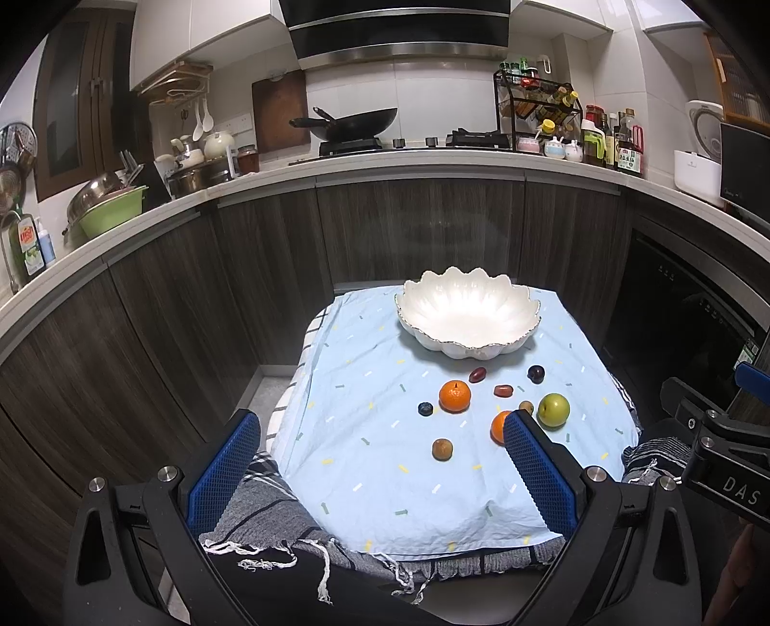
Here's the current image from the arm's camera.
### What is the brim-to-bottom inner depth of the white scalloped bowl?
5.8 centimeters

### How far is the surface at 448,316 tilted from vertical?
85 deg

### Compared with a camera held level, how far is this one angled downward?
31 deg

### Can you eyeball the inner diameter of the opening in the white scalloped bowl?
27.2 centimeters

